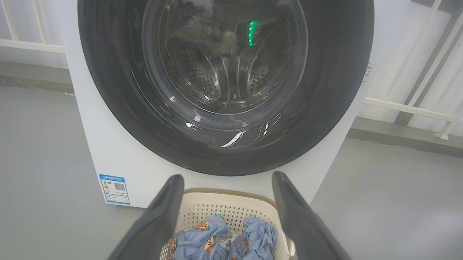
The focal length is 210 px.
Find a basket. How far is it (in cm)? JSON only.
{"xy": [205, 202], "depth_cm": 57.2}
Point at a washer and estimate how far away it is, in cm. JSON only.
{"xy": [221, 79], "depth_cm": 46.0}
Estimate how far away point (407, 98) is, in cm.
138.5
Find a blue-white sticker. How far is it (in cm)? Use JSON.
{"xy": [113, 183], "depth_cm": 56.0}
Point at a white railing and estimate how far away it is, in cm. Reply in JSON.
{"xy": [18, 42], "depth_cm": 115.7}
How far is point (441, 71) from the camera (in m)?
1.273
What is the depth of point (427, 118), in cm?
154.2
